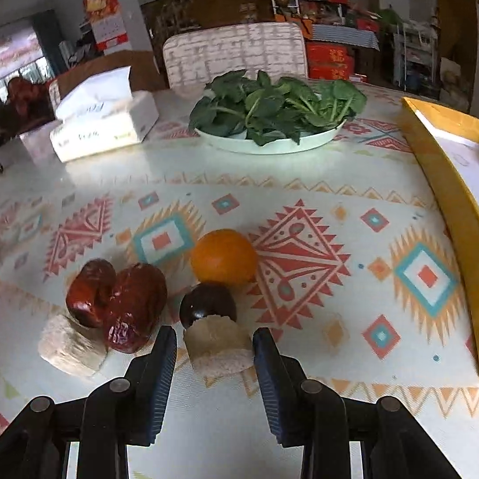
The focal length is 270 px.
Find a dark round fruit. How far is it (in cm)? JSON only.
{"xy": [208, 304], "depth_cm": 12.6}
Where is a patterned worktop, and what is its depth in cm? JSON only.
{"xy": [235, 452], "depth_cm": 10.0}
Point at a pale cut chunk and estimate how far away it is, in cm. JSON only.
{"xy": [219, 343], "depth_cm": 10.8}
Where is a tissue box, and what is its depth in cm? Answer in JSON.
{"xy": [104, 121], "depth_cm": 28.6}
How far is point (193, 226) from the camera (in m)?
0.195
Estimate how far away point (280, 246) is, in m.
0.168
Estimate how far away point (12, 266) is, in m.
0.219
